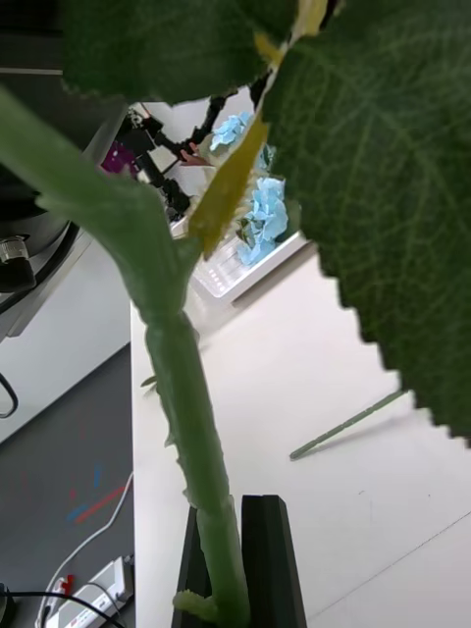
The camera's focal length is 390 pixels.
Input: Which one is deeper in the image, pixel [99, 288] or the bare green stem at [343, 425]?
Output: pixel [99, 288]
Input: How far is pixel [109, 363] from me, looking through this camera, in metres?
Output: 2.72
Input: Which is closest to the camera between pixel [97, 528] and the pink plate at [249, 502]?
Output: pink plate not visible
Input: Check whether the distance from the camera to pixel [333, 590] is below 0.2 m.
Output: no
